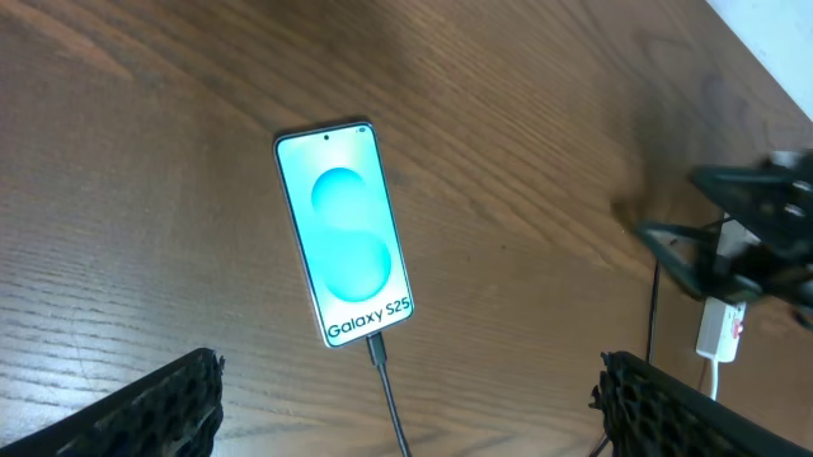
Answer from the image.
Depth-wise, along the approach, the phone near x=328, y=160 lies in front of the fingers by 196 mm.
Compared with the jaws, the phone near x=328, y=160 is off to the left.
